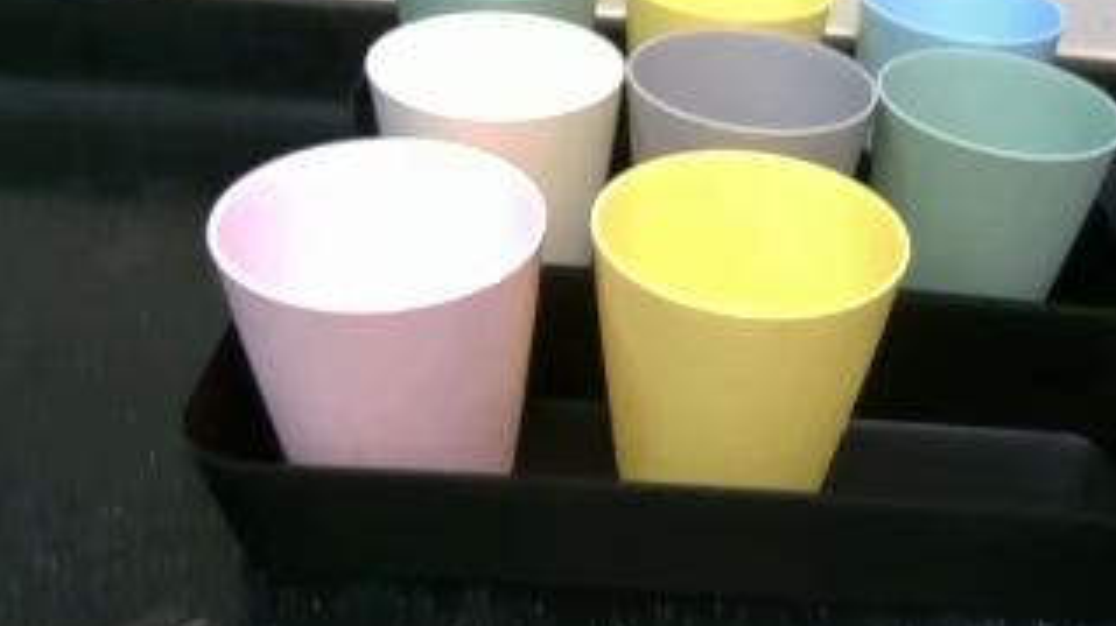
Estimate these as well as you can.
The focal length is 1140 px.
### For a grab at the centre of this view, which way would the grab be too far relative to the tray at x=1054, y=435, left or right?
left

### Would shoving the tray at x=1054, y=435 leftward bring it closer to the middle of the picture?
yes

### Is the pixel column number of the yellow cup at x=750, y=246 higher than that of the image's centre column?
yes

